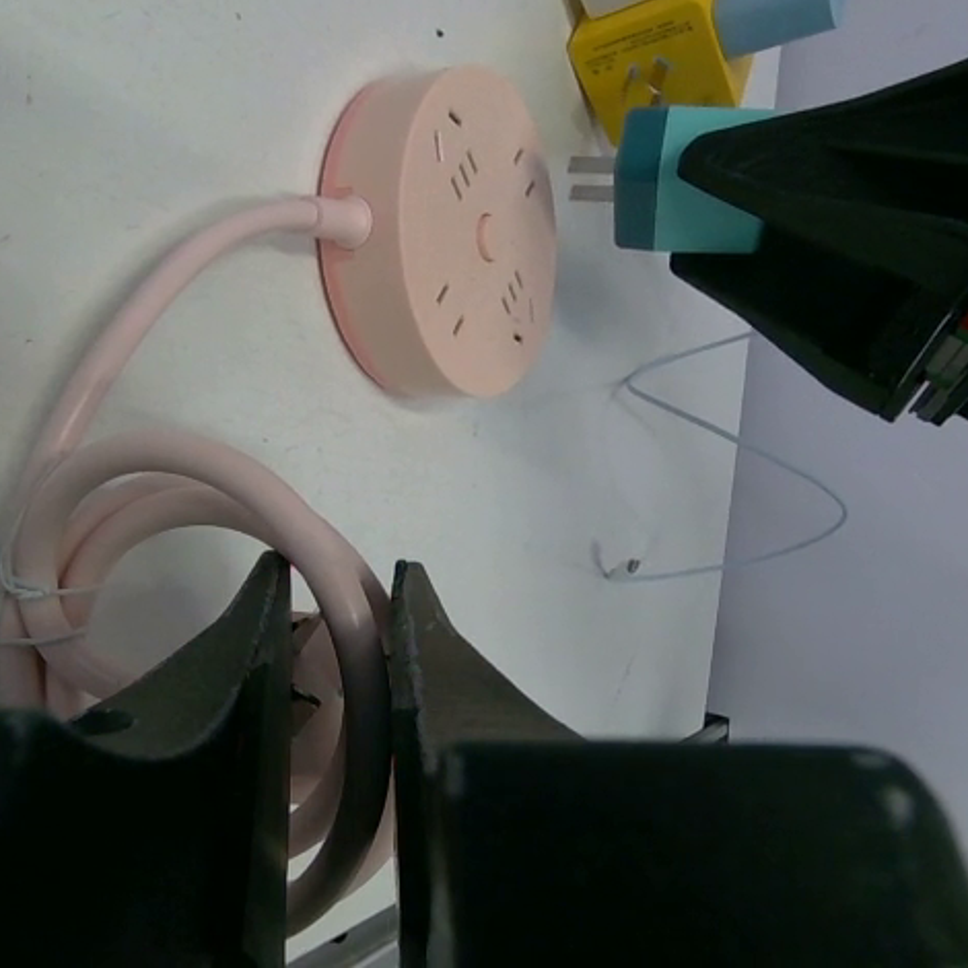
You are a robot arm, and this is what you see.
Getting the teal charger block at (x=662, y=211) to the round pink power strip means moving it which way on screen, right or left?
Options: right | left
Answer: left
Along the camera's depth axis, is the teal charger block at (x=662, y=211) farther or closer than the metal prong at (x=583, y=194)?
Options: closer | farther
Answer: closer
Tell me if the gripper is on the right or left side of the metal prong as shown in the photo.
Options: right | left
Answer: left
Relative to where the round pink power strip is, is the metal prong closer to the lens or farther from it?
Options: closer | farther
Answer: farther
